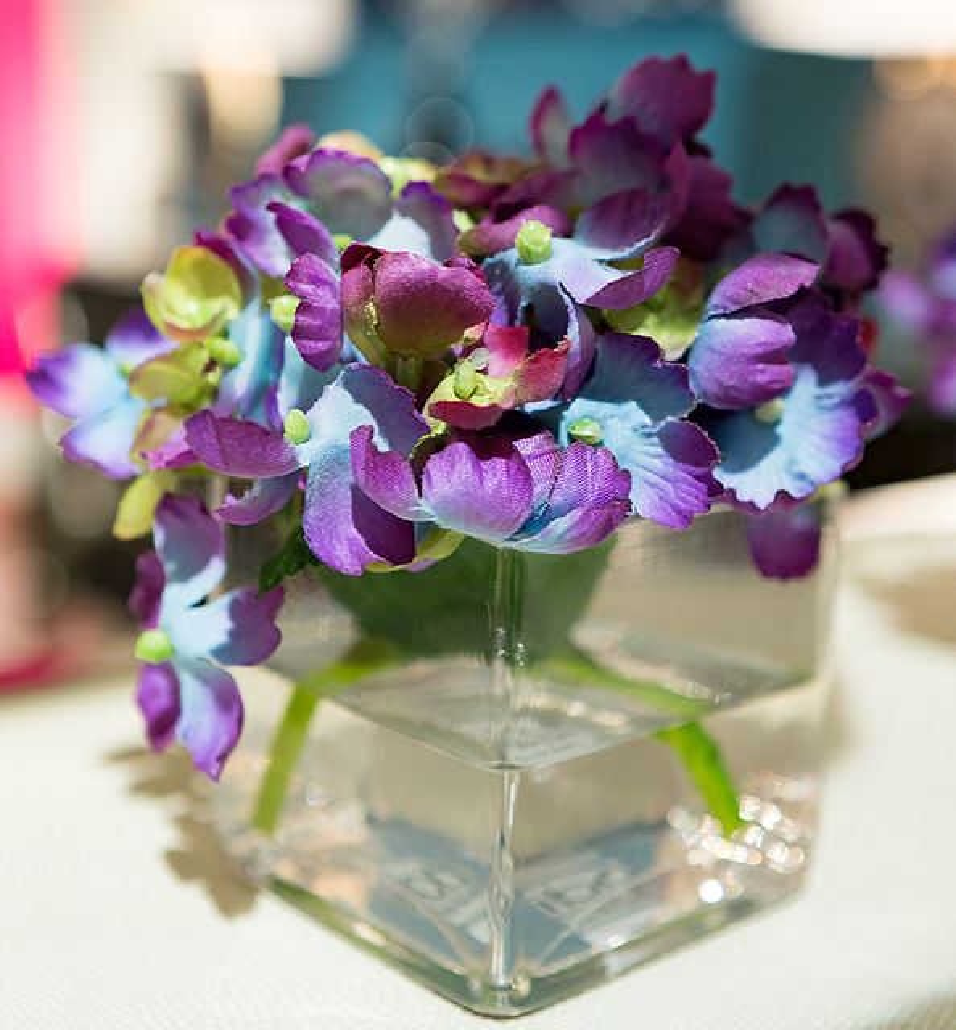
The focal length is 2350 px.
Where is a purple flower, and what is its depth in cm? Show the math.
Pixel: (195, 636)
Endpoints: (189, 498), (208, 774)
Size in pixels = sqrt((208 - 189)^2 + (774 - 498)^2) = 277 px
True size: about 5.1 cm
Distance = focal length * true size / size in pixels = 2350 * 5.1 / 277 = 43.3 cm
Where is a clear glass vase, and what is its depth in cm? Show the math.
Pixel: (538, 757)
Endpoints: (219, 824), (823, 694)
Size in pixels = sqrt((823 - 219)^2 + (824 - 694)^2) = 618 px
True size: about 11.6 cm
Distance = focal length * true size / size in pixels = 2350 * 11.6 / 618 = 44.1 cm
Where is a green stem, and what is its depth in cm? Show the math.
Pixel: (673, 736)
Endpoints: (568, 646), (741, 819)
Size in pixels = sqrt((741 - 568)^2 + (819 - 646)^2) = 245 px
True size: about 4.7 cm
Distance = focal length * true size / size in pixels = 2350 * 4.7 / 245 = 45.1 cm
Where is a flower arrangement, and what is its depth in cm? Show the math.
Pixel: (473, 372)
Endpoints: (68, 456), (879, 250)
Size in pixels = sqrt((879 - 68)^2 + (456 - 250)^2) = 837 px
True size: about 14.8 cm
Distance = focal length * true size / size in pixels = 2350 * 14.8 / 837 = 41.6 cm
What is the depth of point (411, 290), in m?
0.383
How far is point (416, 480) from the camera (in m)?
0.387
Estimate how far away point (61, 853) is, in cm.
47.7
